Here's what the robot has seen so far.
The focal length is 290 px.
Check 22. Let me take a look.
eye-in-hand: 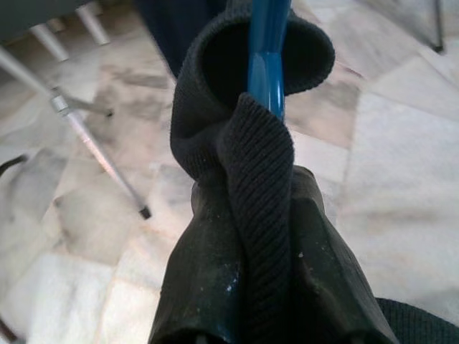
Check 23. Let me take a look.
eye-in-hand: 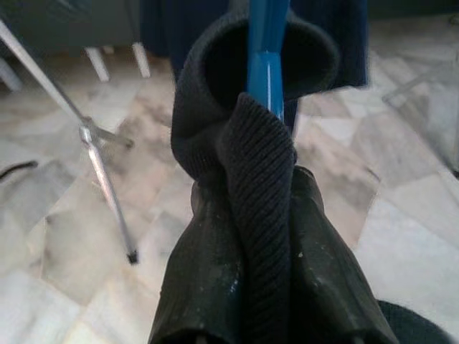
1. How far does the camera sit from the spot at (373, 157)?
Its depth is about 0.965m.
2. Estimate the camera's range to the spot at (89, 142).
Maybe 0.660m.
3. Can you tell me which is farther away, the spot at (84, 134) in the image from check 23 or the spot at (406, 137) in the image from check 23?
Looks like the spot at (406, 137) in the image from check 23.
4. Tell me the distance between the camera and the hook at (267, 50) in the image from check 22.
About 0.076m.
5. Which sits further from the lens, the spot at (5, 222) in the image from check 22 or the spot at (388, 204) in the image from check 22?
I think the spot at (5, 222) in the image from check 22.
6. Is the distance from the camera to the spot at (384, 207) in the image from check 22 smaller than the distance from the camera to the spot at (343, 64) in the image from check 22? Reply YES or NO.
YES.
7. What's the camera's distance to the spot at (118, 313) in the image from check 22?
The camera is 0.707m from the spot at (118, 313) in the image from check 22.
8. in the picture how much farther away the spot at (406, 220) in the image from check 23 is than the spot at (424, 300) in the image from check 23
The spot at (406, 220) in the image from check 23 sits 0.121m further back.
